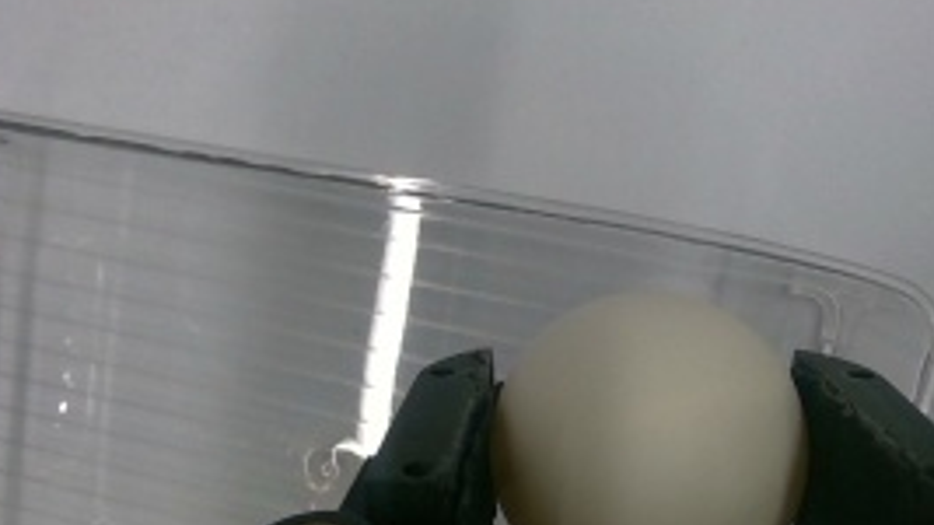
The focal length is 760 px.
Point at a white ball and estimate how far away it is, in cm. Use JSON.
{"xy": [648, 453], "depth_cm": 7.7}
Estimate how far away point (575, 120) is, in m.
0.200
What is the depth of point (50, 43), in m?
0.218
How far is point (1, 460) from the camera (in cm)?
24.2
